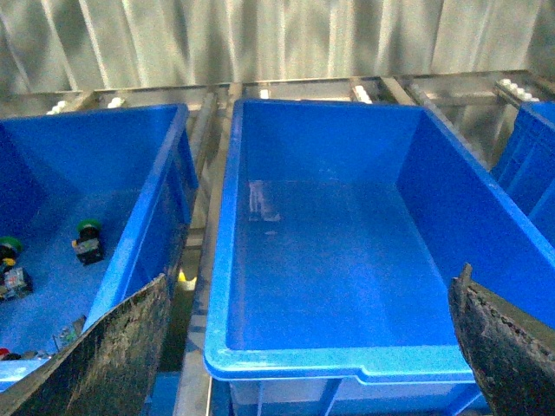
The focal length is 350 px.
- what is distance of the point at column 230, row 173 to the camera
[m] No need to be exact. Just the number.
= 0.44
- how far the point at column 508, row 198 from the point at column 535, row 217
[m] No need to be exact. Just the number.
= 0.19
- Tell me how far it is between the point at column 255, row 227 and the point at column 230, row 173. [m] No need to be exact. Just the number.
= 0.19
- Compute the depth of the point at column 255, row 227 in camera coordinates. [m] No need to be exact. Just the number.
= 0.61
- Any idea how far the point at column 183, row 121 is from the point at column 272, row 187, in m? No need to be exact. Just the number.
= 0.22
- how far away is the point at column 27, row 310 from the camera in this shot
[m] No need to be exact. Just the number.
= 0.47
